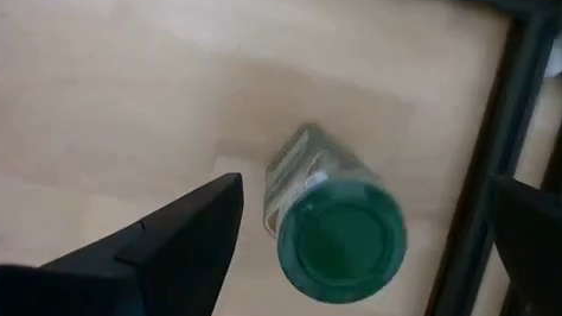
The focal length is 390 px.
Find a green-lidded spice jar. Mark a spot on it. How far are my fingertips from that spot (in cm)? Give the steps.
Where the fingertips would meet: at (366, 189), depth ≈ 10.9 cm
Green-lidded spice jar: at (332, 216), depth ≈ 12.7 cm
Forward = object depth - fingertip depth = 12.7 - 10.9 = 1.8 cm
Right of the fingertips ≈ -0.9 cm
Down from the fingertips ≈ 1.2 cm
Straight-line distance = √(forward² + right² + down²) = √(1.8² + (-0.9)² + 1.2²) = 2.3 cm
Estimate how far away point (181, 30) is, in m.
0.211
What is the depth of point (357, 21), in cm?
22.3
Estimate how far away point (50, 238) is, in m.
0.218
